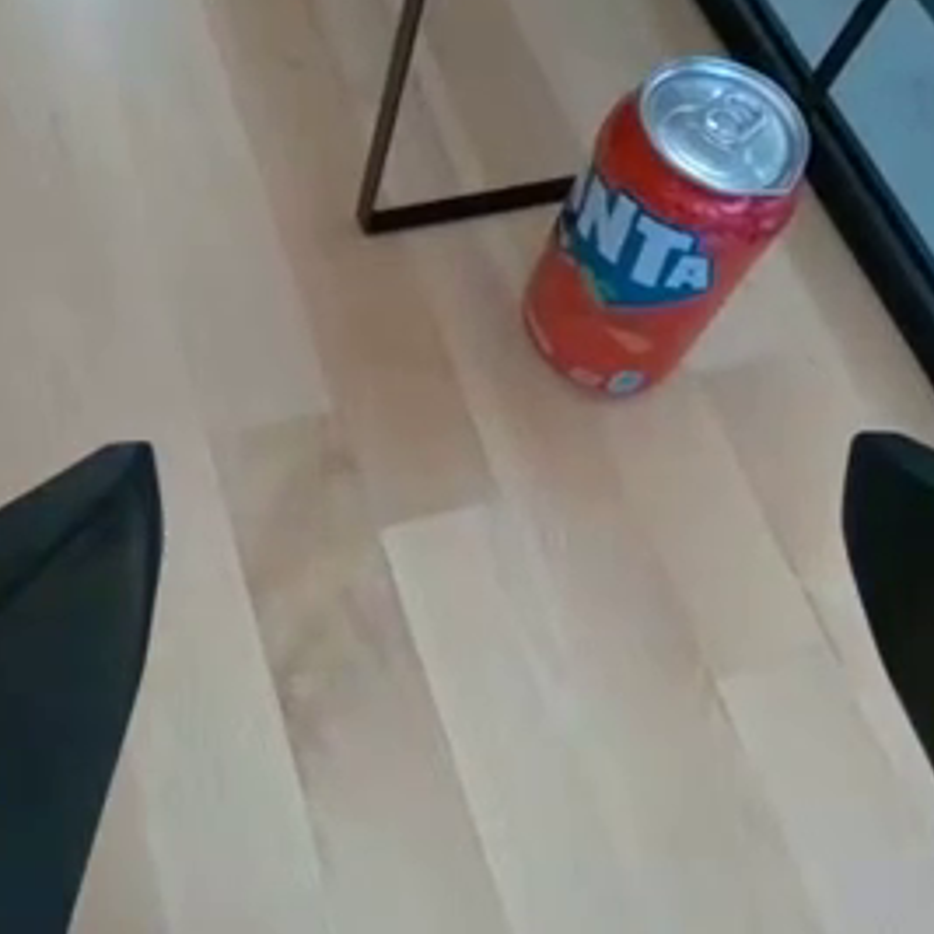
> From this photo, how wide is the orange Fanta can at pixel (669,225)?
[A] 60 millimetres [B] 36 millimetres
[A] 60 millimetres
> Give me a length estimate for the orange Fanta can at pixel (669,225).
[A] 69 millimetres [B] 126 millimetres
[B] 126 millimetres
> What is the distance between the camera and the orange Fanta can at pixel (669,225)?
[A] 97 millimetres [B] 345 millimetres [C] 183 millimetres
[B] 345 millimetres
